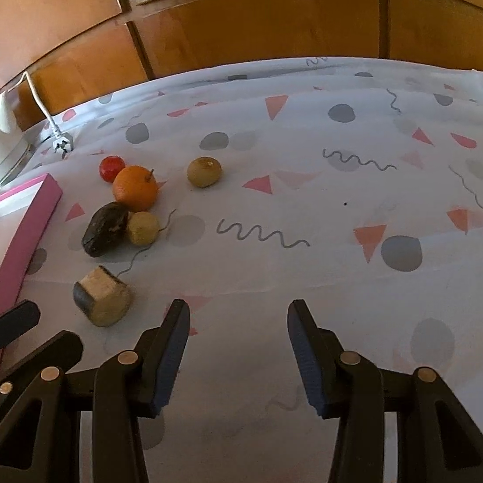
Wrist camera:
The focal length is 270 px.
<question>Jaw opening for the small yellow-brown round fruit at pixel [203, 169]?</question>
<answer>approximately 2.9 cm</answer>
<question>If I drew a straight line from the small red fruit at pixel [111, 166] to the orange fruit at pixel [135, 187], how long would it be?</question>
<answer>approximately 7.0 cm</answer>
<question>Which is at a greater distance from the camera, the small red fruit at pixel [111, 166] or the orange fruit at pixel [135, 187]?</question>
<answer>the small red fruit</answer>
